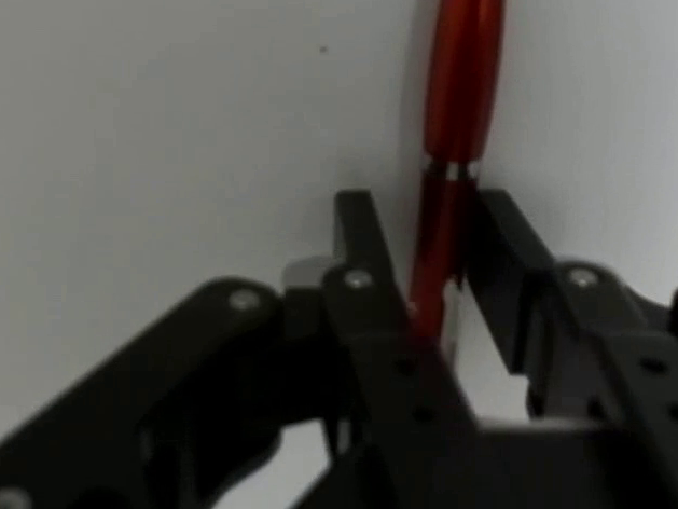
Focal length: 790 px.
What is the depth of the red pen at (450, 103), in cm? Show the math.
True size ~ 1.3 cm
Edge pixels: (425, 100), (492, 109)
Size in pixels = sqrt((492 - 425)**2 + (109 - 100)**2) = 68 px
Depth = focal length * true size / size in pixels = 790 * 1.3 / 68 = 15.1 cm
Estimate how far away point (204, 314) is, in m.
0.116
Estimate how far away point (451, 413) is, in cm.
8.9
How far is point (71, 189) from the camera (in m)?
0.183
